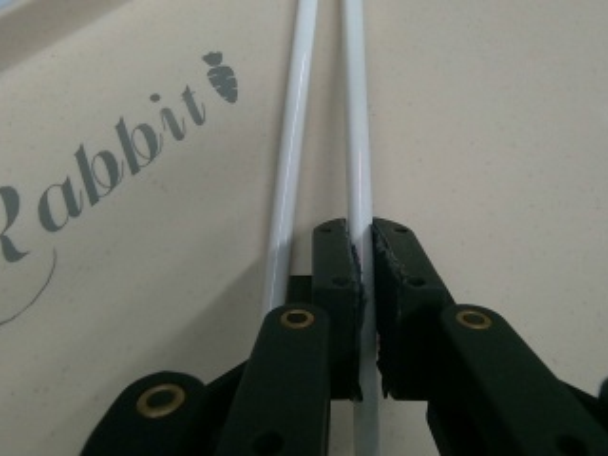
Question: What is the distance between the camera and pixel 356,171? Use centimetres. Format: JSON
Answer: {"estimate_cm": 11.9}

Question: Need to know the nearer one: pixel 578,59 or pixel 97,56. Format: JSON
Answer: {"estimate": "pixel 97,56"}

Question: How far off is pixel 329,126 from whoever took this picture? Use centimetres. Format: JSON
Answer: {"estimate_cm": 13.5}

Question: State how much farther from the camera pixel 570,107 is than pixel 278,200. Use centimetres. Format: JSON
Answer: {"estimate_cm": 2.4}

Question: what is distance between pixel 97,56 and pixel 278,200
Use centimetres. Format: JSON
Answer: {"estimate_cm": 7.6}

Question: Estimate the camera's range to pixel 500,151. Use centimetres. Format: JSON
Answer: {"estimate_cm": 13.8}

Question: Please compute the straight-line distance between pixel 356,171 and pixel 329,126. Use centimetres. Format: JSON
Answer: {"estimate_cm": 2.4}

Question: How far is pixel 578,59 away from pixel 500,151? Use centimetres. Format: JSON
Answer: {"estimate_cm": 6.0}

